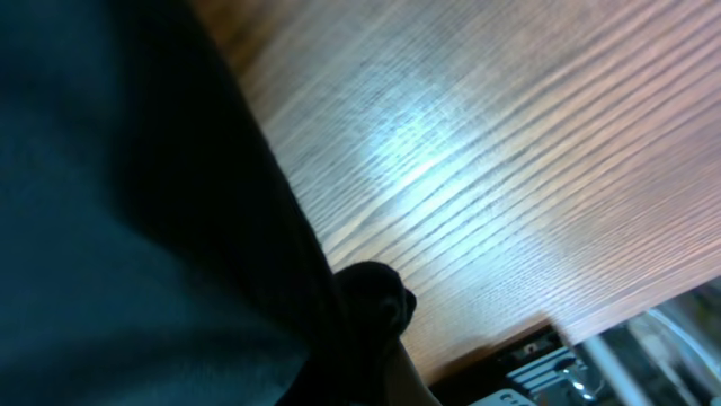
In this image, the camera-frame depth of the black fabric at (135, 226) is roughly 161 mm.
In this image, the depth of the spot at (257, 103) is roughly 136 mm.
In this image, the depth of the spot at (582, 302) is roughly 272 mm.
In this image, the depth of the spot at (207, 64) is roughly 125 mm.
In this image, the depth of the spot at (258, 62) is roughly 127 mm.
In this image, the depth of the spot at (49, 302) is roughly 176 mm.
